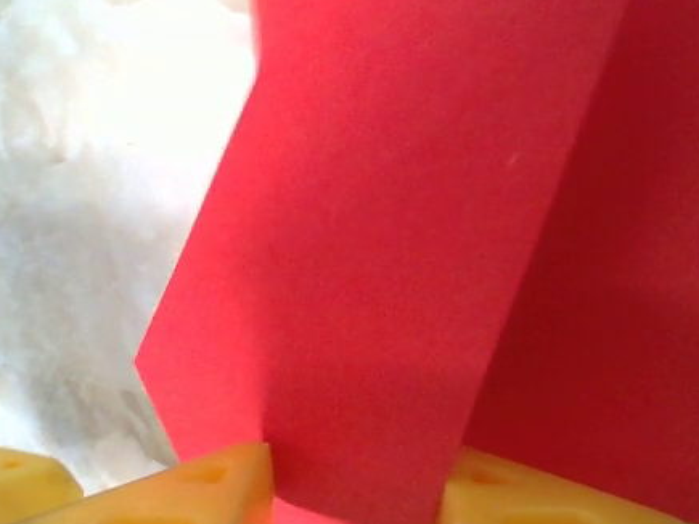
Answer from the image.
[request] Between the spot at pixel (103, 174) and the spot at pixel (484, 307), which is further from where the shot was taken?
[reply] spot at pixel (103, 174)
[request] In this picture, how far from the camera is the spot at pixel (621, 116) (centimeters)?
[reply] 7.2
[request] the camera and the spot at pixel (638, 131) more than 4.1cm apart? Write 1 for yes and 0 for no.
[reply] 1
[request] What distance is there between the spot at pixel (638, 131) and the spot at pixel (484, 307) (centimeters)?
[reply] 3.0
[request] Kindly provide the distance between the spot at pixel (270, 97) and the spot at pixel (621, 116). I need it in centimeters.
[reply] 5.5
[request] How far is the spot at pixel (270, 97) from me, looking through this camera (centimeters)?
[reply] 10.3
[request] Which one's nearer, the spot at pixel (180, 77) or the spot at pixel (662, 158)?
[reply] spot at pixel (662, 158)
